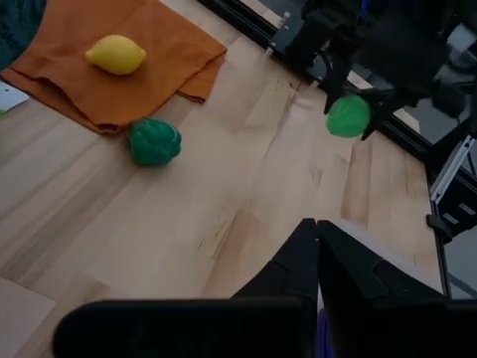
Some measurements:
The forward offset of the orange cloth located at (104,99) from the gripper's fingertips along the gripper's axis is 0.260 m.
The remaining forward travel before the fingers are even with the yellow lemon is 0.289 m.
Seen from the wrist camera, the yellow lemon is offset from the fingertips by 0.203 m left.
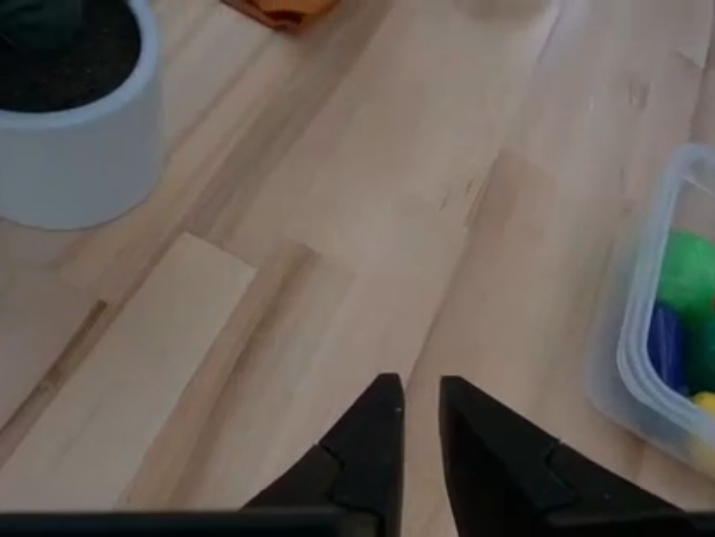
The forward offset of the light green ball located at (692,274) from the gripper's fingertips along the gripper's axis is 0.196 m.
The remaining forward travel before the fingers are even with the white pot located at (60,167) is 0.125 m.
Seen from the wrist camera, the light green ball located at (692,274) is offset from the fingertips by 0.166 m right.
